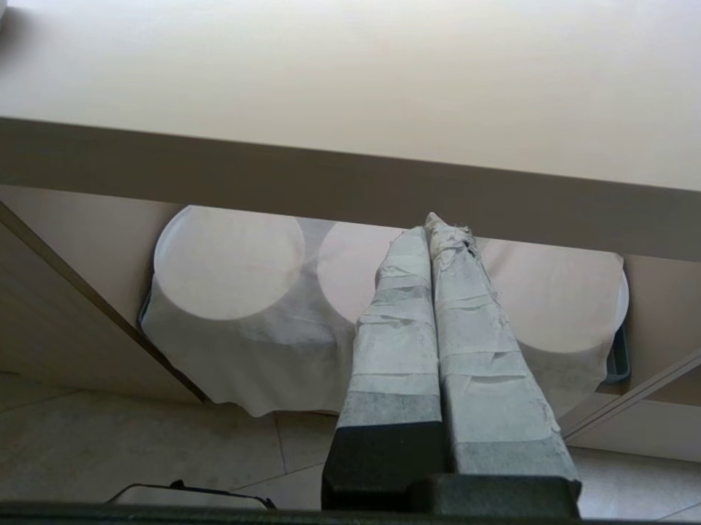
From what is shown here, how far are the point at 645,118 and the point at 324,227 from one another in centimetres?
54.5

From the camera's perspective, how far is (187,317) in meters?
0.76

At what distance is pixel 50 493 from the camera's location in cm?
107.8

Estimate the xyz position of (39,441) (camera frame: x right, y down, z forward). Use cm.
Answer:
(-71.7, 41.5, 113.8)

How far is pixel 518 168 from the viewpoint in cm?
32.2

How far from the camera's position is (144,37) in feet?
1.36

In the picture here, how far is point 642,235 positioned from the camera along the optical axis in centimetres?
37.5

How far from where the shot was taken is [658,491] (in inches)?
39.87

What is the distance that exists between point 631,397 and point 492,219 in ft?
1.73

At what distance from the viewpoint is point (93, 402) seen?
1.18 meters

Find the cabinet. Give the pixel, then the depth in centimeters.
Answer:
(31,292), 67.4 centimeters

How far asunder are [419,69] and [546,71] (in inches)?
4.23

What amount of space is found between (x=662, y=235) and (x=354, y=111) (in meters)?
0.28

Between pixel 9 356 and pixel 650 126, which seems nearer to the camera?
pixel 650 126

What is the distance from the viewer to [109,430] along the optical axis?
3.747ft

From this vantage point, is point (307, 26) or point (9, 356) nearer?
point (307, 26)

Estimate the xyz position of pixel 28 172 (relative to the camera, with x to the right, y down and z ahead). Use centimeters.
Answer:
(-28.5, -8.0, 44.0)
